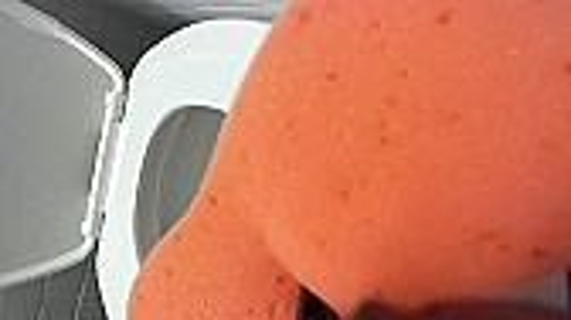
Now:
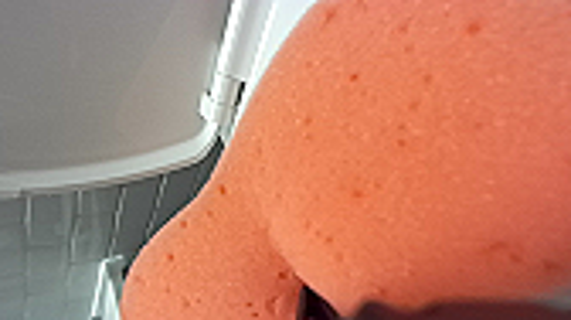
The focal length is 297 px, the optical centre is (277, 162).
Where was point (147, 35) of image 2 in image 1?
[45, 195]
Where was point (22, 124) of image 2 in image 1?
out of view
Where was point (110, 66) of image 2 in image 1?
[22, 213]
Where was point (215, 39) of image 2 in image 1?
[83, 191]
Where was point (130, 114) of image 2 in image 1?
[33, 238]
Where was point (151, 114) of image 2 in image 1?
[47, 236]
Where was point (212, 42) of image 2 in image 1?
[81, 194]
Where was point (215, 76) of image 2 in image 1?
[87, 209]
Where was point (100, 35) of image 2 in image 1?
[17, 199]
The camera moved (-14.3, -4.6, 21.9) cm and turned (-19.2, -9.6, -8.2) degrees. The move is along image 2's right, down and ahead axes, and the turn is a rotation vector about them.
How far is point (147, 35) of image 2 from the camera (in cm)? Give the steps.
Match in image 1: (45, 195)
Lens distortion: small
Without the rotation = (45, 195) rotated by (19.2, 9.6, 8.2) degrees = (115, 68)
Shift in y = 68 - 35 = 33 px
Pixels from centre = 68 - 162 = -94 px
Depth = (focal length * move down - pixels from centre * move ahead) / shift = (297 * (-4.6) - (-94) * 21.9) / 33 = (-1366.2 - (-2058.6)) / 33 = 692.4 / 33 = 21.0 cm
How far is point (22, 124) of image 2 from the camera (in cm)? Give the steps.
Match in image 1: out of view, so can't triangulate
Depth by eye ~ 20.3 cm
